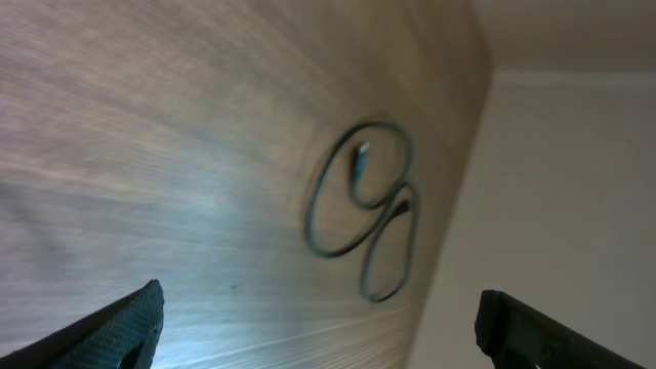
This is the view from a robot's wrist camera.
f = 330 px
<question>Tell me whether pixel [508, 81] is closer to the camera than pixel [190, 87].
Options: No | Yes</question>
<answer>No</answer>
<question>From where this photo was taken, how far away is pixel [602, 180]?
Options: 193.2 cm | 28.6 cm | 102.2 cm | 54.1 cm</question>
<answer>54.1 cm</answer>
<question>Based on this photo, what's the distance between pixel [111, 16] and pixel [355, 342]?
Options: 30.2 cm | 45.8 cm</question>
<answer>45.8 cm</answer>
